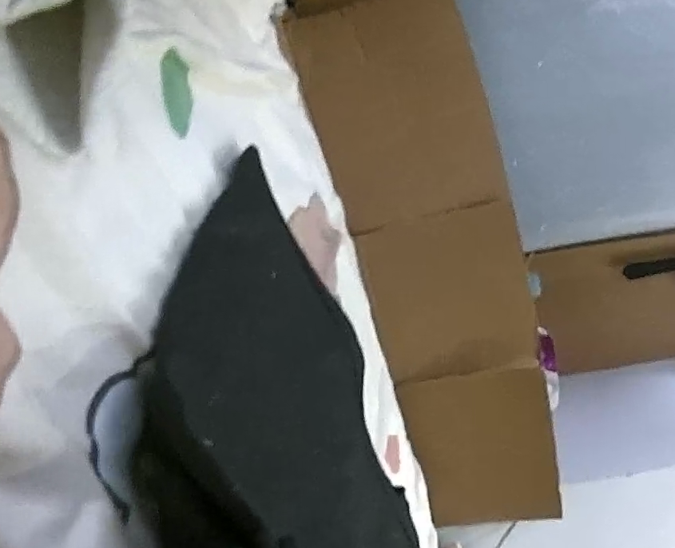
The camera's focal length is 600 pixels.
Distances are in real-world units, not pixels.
distance between point x=566, y=217 and point x=619, y=133: 5.8 inches
viewer distance to the black garment seen at x=261, y=347: 12.4 inches
camera distance difference point x=530, y=212 vs point x=355, y=506: 15.0 inches
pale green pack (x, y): Not in the image
measured depth of the grey board seen at x=629, y=75: 28.1 inches
